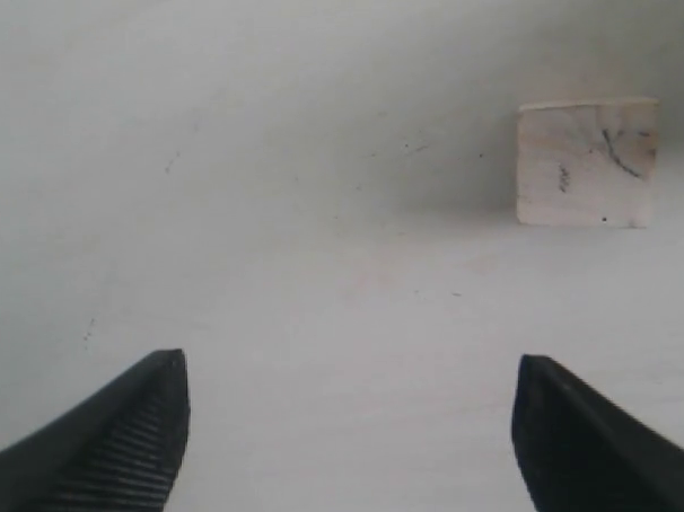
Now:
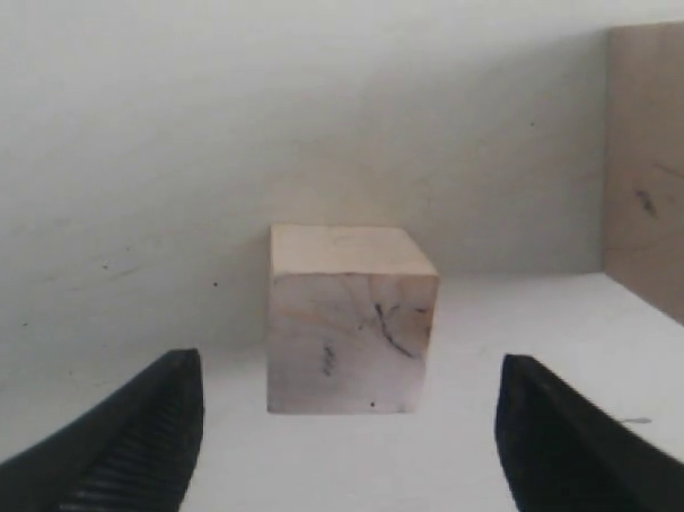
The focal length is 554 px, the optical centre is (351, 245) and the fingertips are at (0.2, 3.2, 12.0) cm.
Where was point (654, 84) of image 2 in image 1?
out of view
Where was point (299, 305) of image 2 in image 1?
[538, 134]
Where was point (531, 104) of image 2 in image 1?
out of view
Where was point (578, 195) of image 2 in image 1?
out of view
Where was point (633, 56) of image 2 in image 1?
out of view
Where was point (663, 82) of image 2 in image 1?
out of view
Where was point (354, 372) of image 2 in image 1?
[587, 190]
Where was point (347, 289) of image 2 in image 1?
[577, 118]
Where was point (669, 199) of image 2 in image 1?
out of view
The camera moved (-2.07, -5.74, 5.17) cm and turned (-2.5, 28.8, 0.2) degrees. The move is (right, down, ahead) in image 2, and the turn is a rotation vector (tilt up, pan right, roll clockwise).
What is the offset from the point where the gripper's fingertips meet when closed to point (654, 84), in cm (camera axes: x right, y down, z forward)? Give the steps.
Match in image 1: out of view, so can't triangulate
Estimated depth ≈ 14.5 cm
Right of the camera = (x − centre x) × depth / focal length = (654 − 351) × 14.5 / 554 = 7.9 cm
Down from the camera = (y − centre y) × depth / focal length = (84 − 245) × 14.5 / 554 = -4.2 cm
From the fingertips = (right, down, depth) − fingertips = (7.9, -4.2, 14.5) − (0.2, 3.2, 12.0) = (7.7, -7.4, 2.5) cm
Would closing now pinch that exact spot? no
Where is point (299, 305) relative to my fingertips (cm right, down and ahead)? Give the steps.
Match in image 1: (538, 134)
Lens distortion: small
With the camera's turn undone = (538, 134) rotated by (2.5, -28.8, -0.2) degrees = (252, 113)
Parallax in y = 113 − 305 = -192 px
Pixels from centre = 113 − 245 = -132 px
Depth = (focal length × move down − pixels from centre × move ahead) / parallax = (554 × (-5.74) − (-132) × 5.17) / (-192) = (-3179.96 − (-682.44)) / (-192) = -2497.52 / (-192) = 13.0 cm
Right of the camera = (x − centre x) × depth / focal length = (299 − 351) × 13.0 / 554 = -1.2 cm
Down from the camera = (y − centre y) × depth / focal length = (305 − 245) × 13.0 / 554 = 1.4 cm
From the fingertips = (right, down, depth) − fingertips = (-1.2, 1.4, 13.0) − (0.2, 3.2, 12.0) = (-1.4, -1.8, 1.0) cm
Would closing now pinch that exact spot? no
